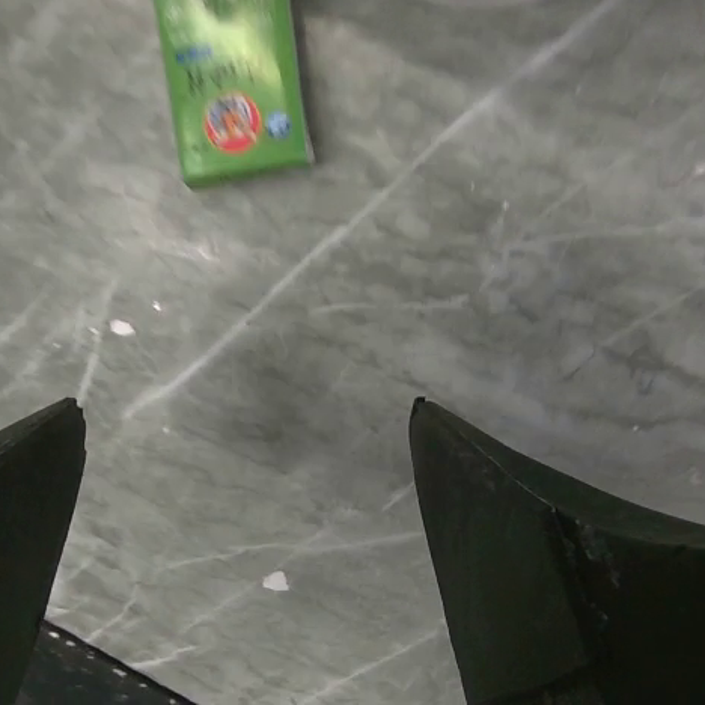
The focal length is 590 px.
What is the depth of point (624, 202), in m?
0.157
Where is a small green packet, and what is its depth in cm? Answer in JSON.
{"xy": [228, 30], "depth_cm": 14.8}
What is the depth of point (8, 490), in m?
0.106
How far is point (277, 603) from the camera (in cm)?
21.6
